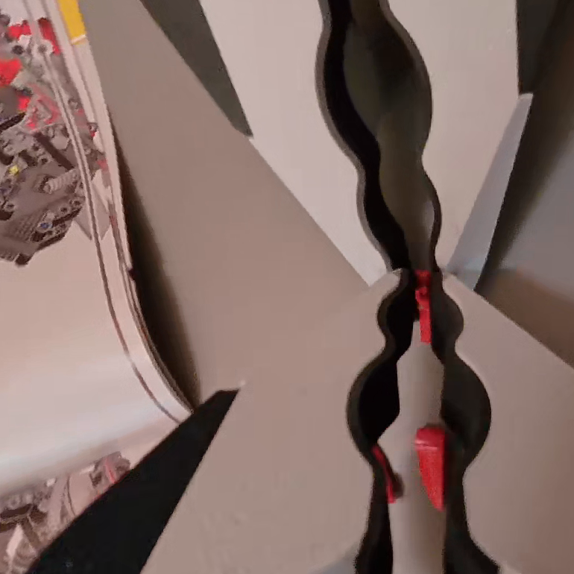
Find the distance between the surface at (x=206, y=542) and the camera. Measure in centimeters. Answer in a sentence. The surface at (x=206, y=542) sits about 7.4cm away.
What's the range from the camera to the surface at (x=466, y=138) in centimeters? Tell me briefly. 12.9cm or so.
Say the depth of the surface at (x=321, y=6). Measure in centimeters. Tell me briefly. 12.6cm, roughly.
How far away does the surface at (x=365, y=335) sit from the point where this was shot in centimeters? Tell me briefly. Depth: 11.0cm.
What distance is the surface at (x=560, y=114) from the camera at in centimeters? Answer in a sentence. That's 16.6cm.
